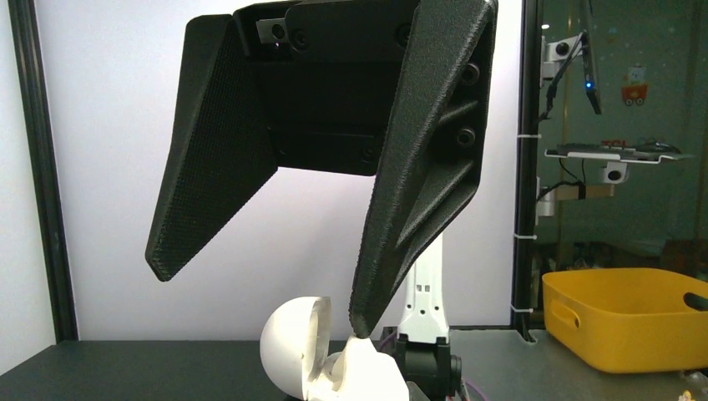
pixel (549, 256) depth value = 2.585 m
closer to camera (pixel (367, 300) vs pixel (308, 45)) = pixel (367, 300)
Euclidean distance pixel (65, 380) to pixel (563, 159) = 1.027 m
